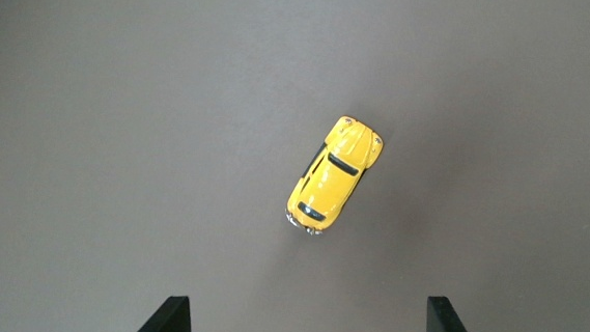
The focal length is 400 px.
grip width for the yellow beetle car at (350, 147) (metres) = 0.044
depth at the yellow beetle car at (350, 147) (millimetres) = 349
